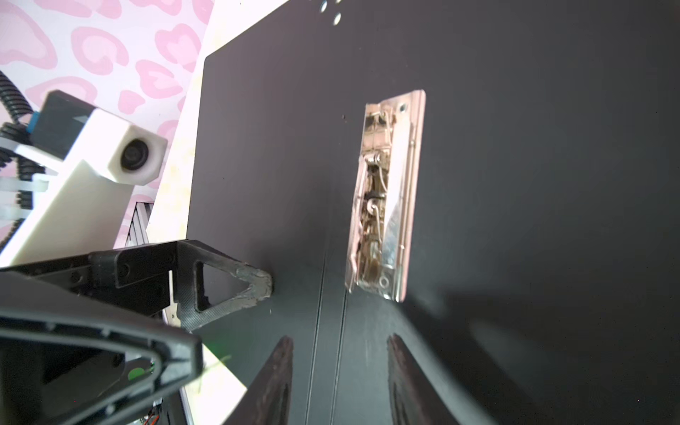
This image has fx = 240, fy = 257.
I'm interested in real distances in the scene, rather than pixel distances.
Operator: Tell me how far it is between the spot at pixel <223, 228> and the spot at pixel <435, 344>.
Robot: 0.208 metres
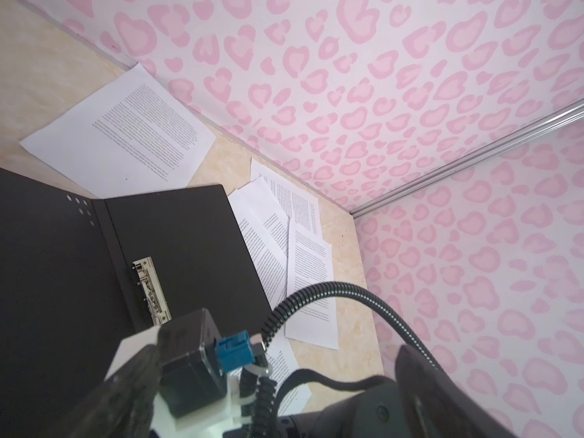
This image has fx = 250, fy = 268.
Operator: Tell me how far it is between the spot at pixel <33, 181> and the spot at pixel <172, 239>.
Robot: 0.196 metres
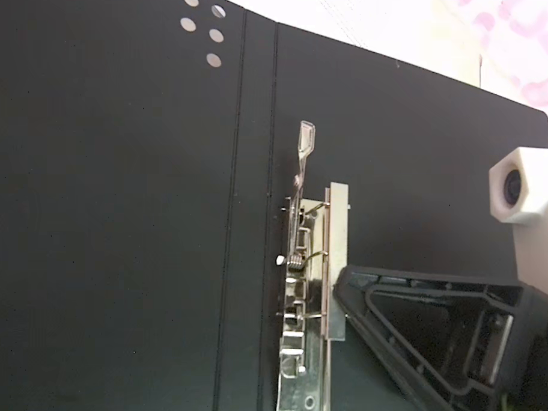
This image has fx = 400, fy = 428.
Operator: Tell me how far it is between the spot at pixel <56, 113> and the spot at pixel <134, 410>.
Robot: 0.119 metres
